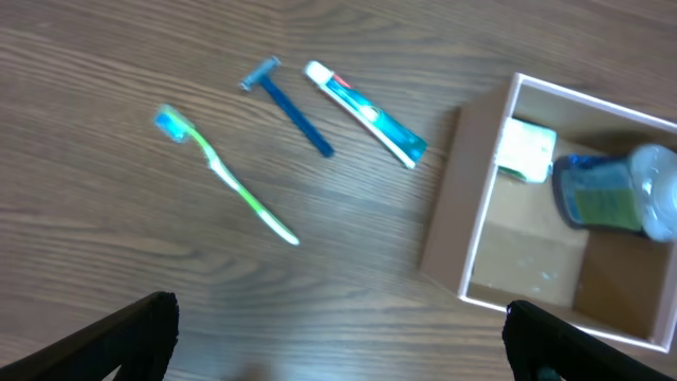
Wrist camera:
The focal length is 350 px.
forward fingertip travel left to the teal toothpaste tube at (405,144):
10.6 inches
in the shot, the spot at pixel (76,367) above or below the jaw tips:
below
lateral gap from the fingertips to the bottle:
right 9.7 inches
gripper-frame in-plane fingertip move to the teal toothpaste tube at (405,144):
right 2.7 inches, down 1.6 inches
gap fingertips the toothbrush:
11.7 inches
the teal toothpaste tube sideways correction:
right 2.7 inches
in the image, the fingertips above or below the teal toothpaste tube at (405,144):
below
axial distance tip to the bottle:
8.0 inches
